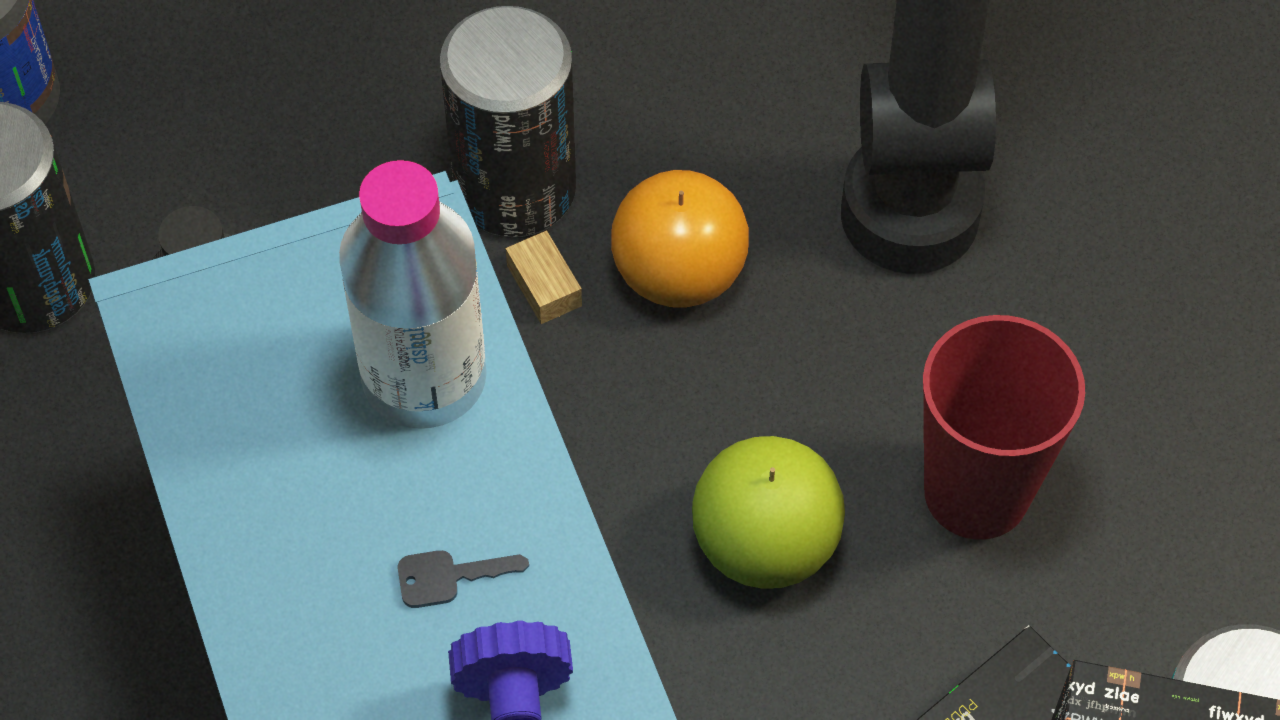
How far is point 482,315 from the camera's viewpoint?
112.0 centimetres

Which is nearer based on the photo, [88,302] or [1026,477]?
[1026,477]

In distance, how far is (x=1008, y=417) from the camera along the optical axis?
1284mm

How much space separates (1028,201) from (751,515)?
0.916 feet

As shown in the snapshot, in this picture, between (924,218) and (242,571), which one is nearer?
(242,571)

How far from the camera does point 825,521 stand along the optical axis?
1232mm

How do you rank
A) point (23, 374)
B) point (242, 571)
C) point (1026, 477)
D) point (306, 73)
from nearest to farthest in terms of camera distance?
1. point (242, 571)
2. point (1026, 477)
3. point (23, 374)
4. point (306, 73)

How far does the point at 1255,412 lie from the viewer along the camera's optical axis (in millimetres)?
1327

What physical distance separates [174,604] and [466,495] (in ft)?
0.846

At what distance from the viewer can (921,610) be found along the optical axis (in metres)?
1.270

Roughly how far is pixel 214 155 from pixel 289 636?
1.424ft

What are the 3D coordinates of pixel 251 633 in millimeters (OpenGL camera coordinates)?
(-157, -111, -1044)

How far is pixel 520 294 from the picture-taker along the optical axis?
1361 millimetres

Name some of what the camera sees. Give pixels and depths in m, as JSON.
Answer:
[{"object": "bottle", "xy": [413, 299], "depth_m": 1.006}, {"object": "cup", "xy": [995, 407], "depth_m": 1.281}]

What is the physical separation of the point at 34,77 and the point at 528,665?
21.46 inches

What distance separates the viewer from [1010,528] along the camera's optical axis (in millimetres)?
1288

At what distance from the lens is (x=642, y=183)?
1331 mm

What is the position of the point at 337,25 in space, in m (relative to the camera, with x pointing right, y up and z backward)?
(-0.170, 0.188, -1.450)
